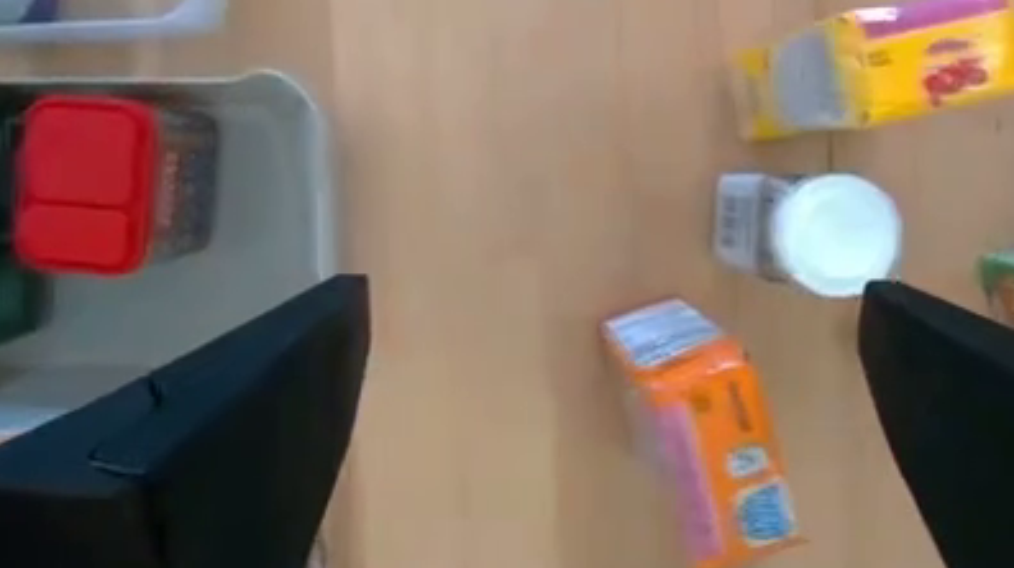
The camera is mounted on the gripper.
<question>Would you be wrong to say the white cap at (x=838, y=223) is in neither the centre nor the right of the picture?</question>
<answer>yes</answer>
<question>Pushing the orange box at (x=695, y=387) rightward: does that bring it nearer the image centre?</question>
<answer>no</answer>
